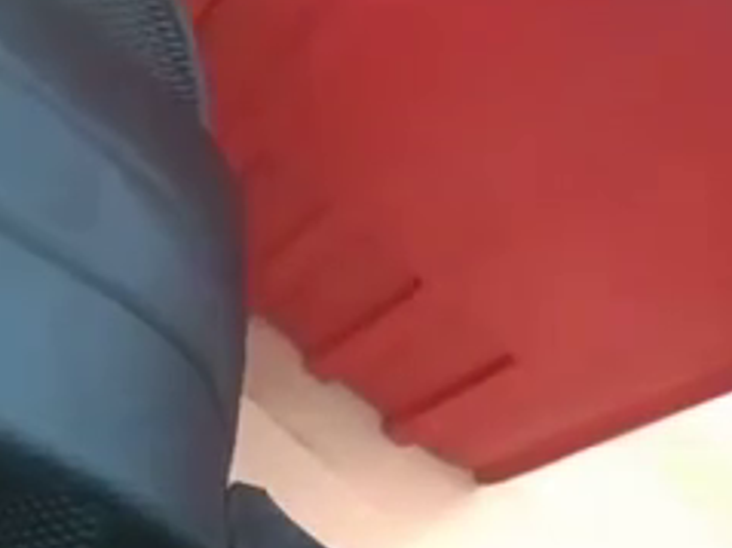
Along the viewing direction, how far away is the point at <485, 448> (metres)? 0.305 meters
Please report the distance between the lens and the point at <506, 472>. Report lengths in metres. 0.320 meters
Does the point at <286, 87> sit beyond the 0.43 meters mark from the camera? Yes or no? no
